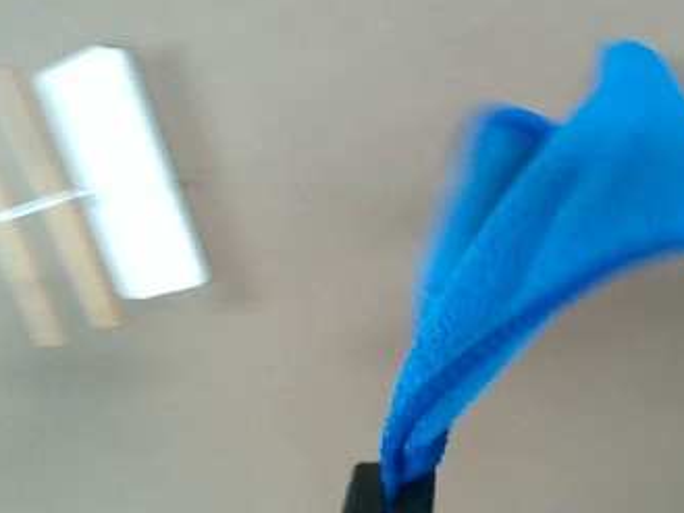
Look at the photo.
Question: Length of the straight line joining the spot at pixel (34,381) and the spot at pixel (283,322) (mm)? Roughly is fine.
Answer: 423 mm

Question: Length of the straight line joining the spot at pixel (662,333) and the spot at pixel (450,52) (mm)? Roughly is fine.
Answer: 261 mm

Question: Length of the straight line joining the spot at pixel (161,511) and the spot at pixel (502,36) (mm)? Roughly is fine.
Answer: 693 mm

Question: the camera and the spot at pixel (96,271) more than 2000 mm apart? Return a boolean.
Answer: false

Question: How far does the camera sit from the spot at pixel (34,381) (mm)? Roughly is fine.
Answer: 1040 mm

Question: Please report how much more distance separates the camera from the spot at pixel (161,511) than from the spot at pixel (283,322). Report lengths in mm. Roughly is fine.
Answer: 204 mm

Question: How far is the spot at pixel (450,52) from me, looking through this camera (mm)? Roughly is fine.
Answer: 596 mm

